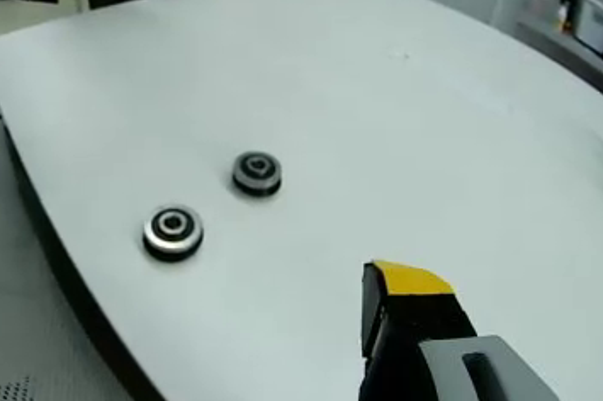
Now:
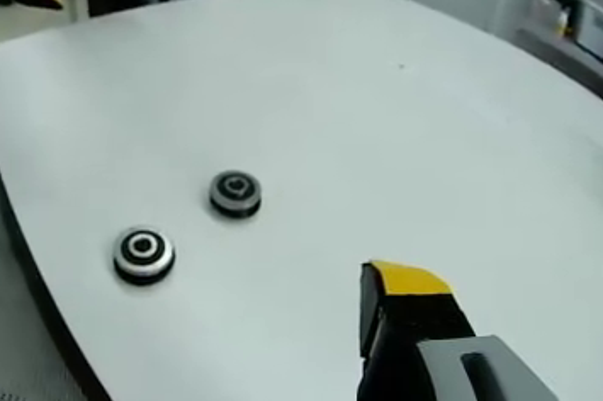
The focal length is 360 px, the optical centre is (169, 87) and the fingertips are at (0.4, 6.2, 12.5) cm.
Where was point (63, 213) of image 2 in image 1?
[88, 194]
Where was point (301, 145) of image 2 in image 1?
[315, 129]
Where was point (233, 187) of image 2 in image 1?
[255, 167]
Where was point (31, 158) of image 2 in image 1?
[51, 144]
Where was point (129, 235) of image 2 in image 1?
[159, 213]
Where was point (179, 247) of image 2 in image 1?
[206, 225]
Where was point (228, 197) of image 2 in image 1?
[250, 177]
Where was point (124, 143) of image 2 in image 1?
[144, 127]
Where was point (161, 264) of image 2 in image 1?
[190, 241]
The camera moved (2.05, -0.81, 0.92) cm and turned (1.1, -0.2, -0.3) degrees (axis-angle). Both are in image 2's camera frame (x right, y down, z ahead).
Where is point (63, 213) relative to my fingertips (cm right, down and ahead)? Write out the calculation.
In image 1: (88, 194)
Lens distortion: too large to triangulate
Depth ≈ 27.7 cm
Right of the camera ≈ -8.7 cm
Down from the camera ≈ 10.4 cm
From the fingertips = (right, down, depth) - fingertips = (-8.7, 10.4, 27.7) - (0.4, 6.2, 12.5) = (-9.1, 4.2, 15.2) cm
Between the fingers? no
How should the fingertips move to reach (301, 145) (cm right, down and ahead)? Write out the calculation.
In image 1: (315, 129)
Lens distortion: too large to triangulate
Depth ≈ 35.5 cm
Right of the camera ≈ 13.8 cm
Down from the camera ≈ 6.0 cm
From the fingertips = (right, down, depth) - fingertips = (13.8, 6.0, 35.5) - (0.4, 6.2, 12.5) = (13.4, -0.2, 23.0) cm
Between the fingers? no
